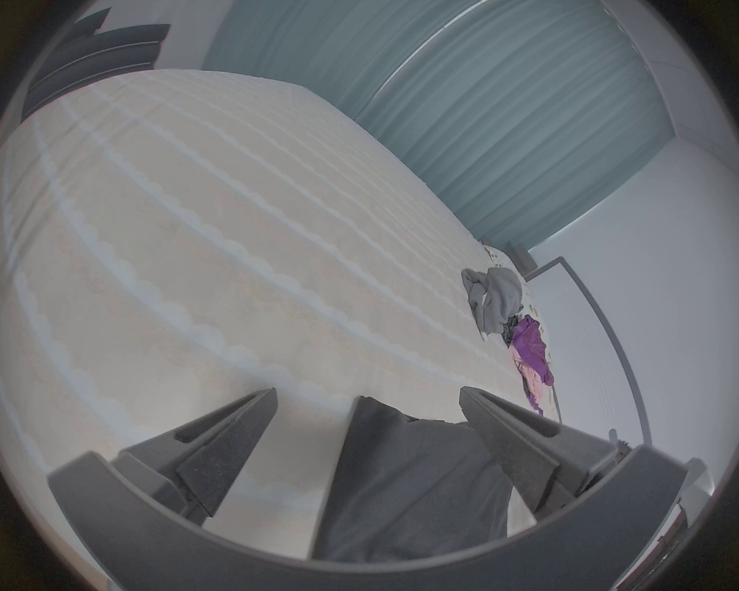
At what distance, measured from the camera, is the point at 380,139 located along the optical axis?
115.7 centimetres

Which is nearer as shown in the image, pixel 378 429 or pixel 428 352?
pixel 378 429

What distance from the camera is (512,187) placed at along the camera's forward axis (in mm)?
1155

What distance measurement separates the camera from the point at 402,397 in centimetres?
19.4

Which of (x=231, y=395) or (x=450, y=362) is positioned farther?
(x=450, y=362)

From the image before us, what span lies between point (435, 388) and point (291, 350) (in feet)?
0.608

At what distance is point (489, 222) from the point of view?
141.2cm

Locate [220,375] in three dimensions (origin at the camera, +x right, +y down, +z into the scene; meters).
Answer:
(-0.098, 0.053, 0.108)

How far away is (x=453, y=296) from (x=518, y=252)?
1.491 metres

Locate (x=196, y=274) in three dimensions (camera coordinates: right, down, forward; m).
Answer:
(-0.133, -0.017, 0.124)

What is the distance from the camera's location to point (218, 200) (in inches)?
6.40

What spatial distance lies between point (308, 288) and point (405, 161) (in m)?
1.439

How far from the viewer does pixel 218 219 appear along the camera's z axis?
155mm

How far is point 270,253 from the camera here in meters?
0.178

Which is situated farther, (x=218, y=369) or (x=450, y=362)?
(x=450, y=362)

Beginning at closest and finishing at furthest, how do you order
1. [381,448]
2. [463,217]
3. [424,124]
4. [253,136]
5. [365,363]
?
[381,448] → [365,363] → [253,136] → [424,124] → [463,217]

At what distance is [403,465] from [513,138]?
170.1cm

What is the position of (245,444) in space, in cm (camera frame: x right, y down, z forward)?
(-4.9, 6.0, 6.0)

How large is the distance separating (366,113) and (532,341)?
60.87 inches

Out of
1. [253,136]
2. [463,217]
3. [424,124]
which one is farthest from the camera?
[463,217]

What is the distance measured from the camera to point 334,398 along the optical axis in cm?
15.2

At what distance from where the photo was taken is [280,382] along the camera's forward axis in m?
0.132

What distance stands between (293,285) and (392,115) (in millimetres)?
1464
